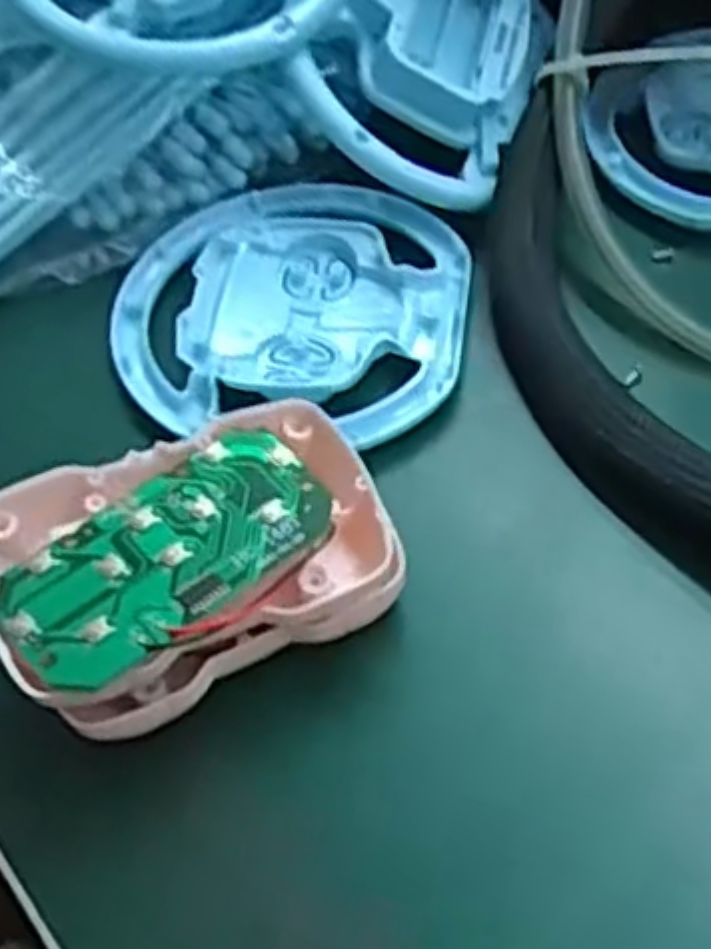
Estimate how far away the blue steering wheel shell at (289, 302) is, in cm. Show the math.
Endpoints: (108, 321), (466, 321)
True size ≈ 10.5 cm
Size in pixels = 466 - 108 = 358 px
Focal length ≈ 1170 px
Depth = focal length * true size / size in pixels = 1170 * 10.5 / 358 = 34.3 cm
